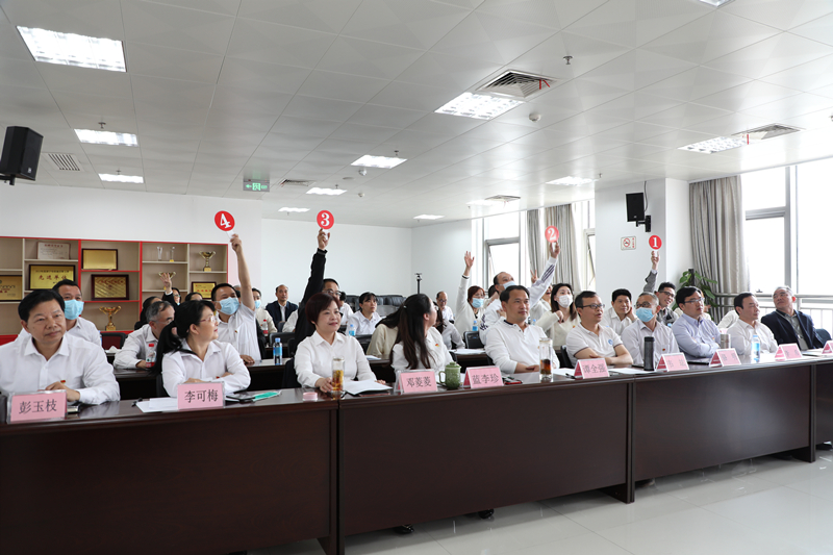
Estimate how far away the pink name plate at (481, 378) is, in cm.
276.8
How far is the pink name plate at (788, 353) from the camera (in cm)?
389.8
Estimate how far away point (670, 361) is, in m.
3.305
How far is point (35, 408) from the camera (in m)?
2.004
